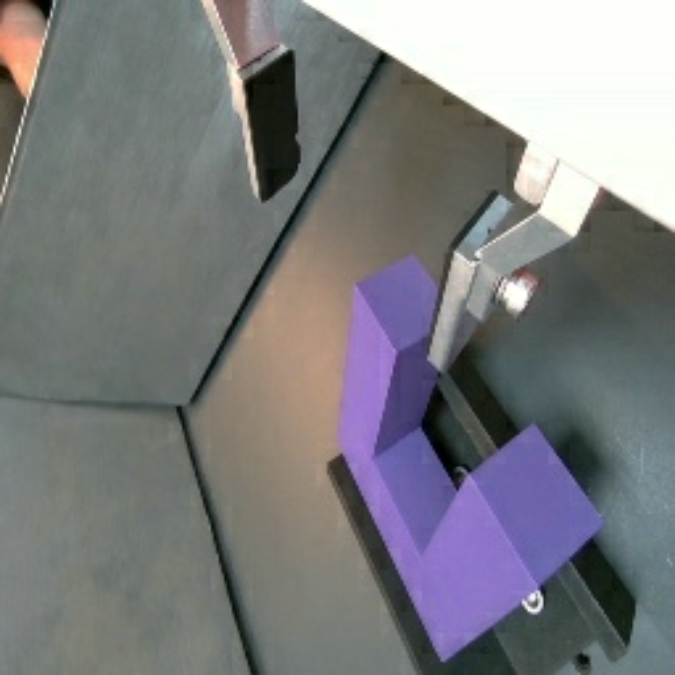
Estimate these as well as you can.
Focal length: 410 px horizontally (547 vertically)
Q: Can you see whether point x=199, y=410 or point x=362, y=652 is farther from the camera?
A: Point x=199, y=410 is further.
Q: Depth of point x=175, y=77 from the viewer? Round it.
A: I'd estimate 30 cm.
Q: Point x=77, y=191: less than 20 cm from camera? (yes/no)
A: No.
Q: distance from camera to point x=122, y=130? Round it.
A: Roughly 32 cm.
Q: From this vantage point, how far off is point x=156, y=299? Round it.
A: The camera is 36 cm from point x=156, y=299.
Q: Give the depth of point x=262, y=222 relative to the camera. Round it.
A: It's 32 cm away.
